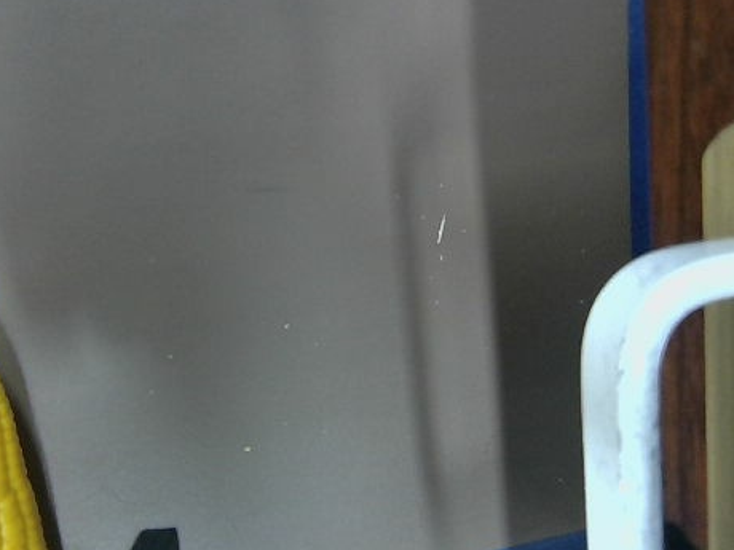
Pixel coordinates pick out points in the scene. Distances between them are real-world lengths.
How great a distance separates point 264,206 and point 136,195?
4.2cm

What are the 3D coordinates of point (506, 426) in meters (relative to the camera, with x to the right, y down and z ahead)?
(0.054, 0.059, 0.290)

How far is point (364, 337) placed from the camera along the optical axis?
0.876ft

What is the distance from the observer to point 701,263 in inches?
4.88

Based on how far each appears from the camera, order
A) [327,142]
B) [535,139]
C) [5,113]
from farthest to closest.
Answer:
1. [535,139]
2. [327,142]
3. [5,113]

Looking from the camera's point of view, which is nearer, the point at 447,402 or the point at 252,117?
the point at 252,117

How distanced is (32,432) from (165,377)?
4.5 cm

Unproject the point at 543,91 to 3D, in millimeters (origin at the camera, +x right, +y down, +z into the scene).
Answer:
(64, -67, 273)

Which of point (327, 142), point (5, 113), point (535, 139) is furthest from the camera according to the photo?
point (535, 139)

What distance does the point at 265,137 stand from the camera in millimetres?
246

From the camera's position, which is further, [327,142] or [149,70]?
[327,142]

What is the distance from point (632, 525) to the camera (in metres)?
0.126

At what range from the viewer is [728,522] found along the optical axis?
5.70 inches

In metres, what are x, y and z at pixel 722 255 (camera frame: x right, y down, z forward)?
(0.059, -0.003, 0.125)

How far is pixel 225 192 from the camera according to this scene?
24.5 cm

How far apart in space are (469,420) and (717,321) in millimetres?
154

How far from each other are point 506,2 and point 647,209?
0.098 m

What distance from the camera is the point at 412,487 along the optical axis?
281mm

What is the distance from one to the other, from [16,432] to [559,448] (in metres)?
0.201

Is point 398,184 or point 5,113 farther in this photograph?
point 398,184

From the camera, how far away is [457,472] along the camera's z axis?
0.940 ft

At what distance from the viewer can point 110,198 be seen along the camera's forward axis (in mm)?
235

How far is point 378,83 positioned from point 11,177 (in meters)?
0.123
